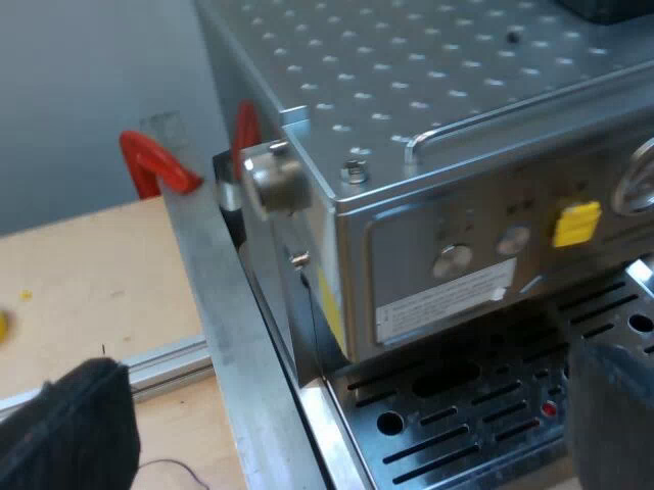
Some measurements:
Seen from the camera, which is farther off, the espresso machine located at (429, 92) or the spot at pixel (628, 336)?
the spot at pixel (628, 336)

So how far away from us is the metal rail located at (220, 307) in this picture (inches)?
21.0 inches

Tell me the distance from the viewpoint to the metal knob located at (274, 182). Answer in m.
0.287 meters

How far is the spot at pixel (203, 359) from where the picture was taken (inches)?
20.7 inches

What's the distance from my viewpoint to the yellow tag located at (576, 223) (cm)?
26.7 centimeters

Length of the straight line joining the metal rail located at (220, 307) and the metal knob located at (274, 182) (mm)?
268 millimeters

